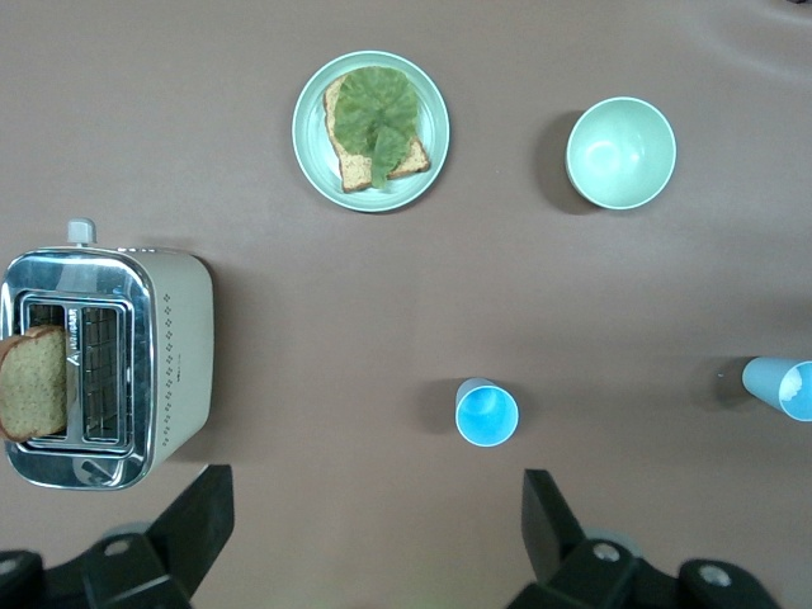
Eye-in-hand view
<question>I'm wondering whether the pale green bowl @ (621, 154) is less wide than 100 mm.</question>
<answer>No.</answer>
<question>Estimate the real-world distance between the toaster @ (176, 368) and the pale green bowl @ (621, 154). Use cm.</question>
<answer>61.0 cm.</answer>
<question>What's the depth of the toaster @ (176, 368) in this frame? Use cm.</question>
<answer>55.0 cm.</answer>
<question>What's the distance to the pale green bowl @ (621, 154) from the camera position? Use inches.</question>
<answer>25.3 in.</answer>
